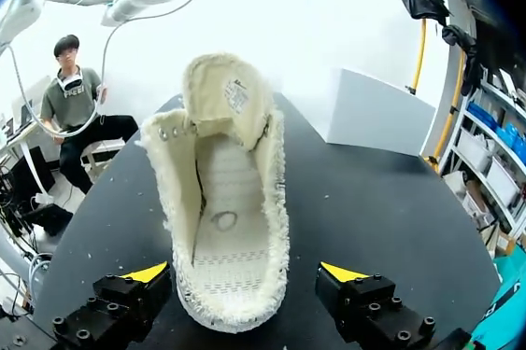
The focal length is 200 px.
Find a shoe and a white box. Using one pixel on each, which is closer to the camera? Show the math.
Shoe: pixel (226, 202), depth ≈ 19.2 cm
White box: pixel (386, 112), depth ≈ 28.0 cm
Depths: 19.2 < 28.0
Answer: shoe
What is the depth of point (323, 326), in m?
0.113
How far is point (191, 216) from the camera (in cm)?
15.3
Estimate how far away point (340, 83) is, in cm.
25.3
